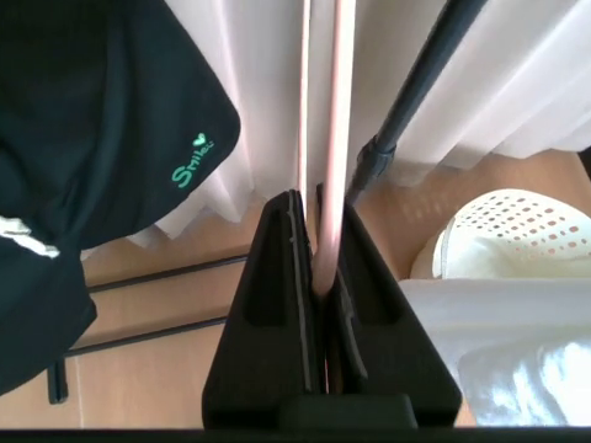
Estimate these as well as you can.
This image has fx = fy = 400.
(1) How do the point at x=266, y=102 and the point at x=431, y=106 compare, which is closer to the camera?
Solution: The closer one is the point at x=266, y=102.
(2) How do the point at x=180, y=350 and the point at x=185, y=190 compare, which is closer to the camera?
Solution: The closer one is the point at x=185, y=190.
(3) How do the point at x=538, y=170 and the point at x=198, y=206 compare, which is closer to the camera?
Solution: The closer one is the point at x=198, y=206.
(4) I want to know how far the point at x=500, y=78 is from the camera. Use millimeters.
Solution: The depth is 742 millimeters.
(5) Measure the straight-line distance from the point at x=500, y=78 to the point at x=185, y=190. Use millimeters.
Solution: approx 590 millimeters
